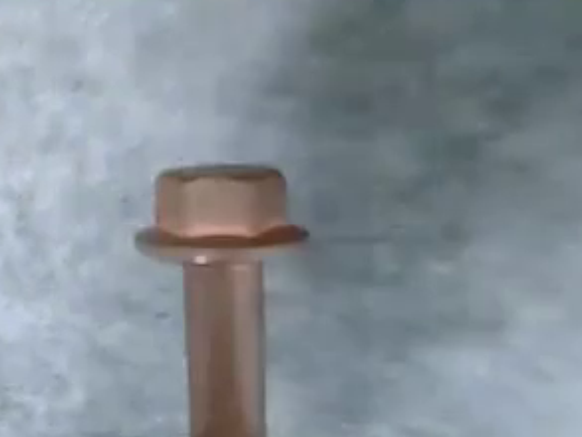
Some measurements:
Pixel (354, 16) — depth? Tell me briefly.
Looks like 14.8 centimetres.
Less than 7.3 centimetres from the camera: is that where pixel (360, 436) is? Reply YES or NO.
NO
Does pixel (163, 213) appear deeper in the image than pixel (441, 402)? Reply YES or NO.
NO
